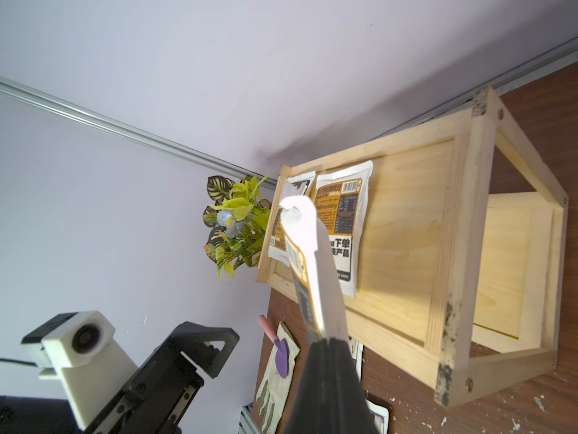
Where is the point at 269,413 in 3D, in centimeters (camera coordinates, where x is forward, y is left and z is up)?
(67.6, 4.9, -50.6)

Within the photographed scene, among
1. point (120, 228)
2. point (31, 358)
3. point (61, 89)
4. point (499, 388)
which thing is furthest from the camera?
point (120, 228)

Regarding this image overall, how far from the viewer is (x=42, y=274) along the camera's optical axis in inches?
25.49

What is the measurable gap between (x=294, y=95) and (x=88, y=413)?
47.9 cm

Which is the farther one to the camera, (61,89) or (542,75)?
(61,89)

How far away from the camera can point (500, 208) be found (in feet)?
0.92

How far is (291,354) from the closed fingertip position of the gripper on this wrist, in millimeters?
624

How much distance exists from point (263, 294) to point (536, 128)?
820 millimetres

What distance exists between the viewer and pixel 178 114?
0.62 m

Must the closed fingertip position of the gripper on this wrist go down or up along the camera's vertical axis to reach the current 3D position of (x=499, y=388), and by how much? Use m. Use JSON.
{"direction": "down", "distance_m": 0.060}

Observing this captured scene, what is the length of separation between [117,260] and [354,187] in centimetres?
72.2

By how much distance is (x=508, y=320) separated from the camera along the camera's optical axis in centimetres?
25.0

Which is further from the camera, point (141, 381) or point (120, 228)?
point (120, 228)

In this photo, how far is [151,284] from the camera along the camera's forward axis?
0.74 m

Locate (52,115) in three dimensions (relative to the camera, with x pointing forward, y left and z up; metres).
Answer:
(0.665, 0.572, 0.231)

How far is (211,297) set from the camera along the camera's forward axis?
2.671 ft

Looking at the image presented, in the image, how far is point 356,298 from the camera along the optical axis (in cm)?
21.8

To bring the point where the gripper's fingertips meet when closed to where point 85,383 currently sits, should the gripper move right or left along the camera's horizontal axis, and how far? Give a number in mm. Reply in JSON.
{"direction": "left", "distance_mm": 180}

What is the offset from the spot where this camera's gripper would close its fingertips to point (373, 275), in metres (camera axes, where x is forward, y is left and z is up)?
(0.113, -0.064, 0.003)

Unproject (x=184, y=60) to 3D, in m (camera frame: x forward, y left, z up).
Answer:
(0.443, 0.176, 0.251)

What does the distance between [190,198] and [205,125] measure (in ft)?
0.82

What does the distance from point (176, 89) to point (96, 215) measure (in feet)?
1.32

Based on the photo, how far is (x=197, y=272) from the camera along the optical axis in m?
0.80

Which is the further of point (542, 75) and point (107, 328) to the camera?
point (542, 75)

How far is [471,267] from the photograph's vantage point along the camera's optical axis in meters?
0.13

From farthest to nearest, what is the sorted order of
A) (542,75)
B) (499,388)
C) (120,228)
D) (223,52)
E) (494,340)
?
(120,228), (223,52), (542,75), (494,340), (499,388)

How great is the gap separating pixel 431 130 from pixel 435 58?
236 mm
